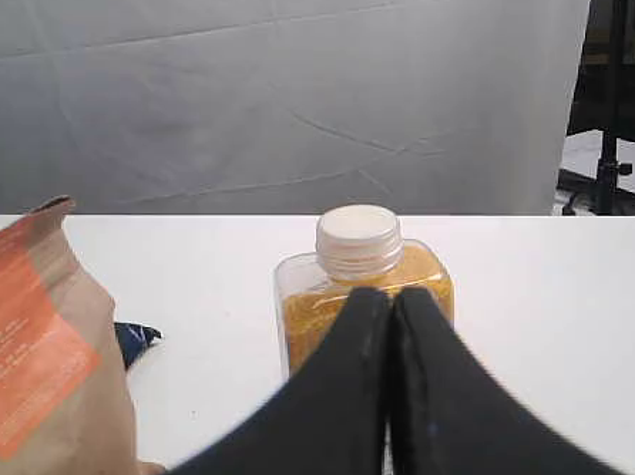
How far do I shift left or right to line up with the yellow bottle @ x=360, y=248? Give it in mm.
left by 8 millimetres

What is the forward (approach-axis) distance from the jaw tips to the yellow bottle @ x=360, y=248?
(A) 191 millimetres (B) 69 millimetres (C) 115 millimetres (D) 317 millimetres
A

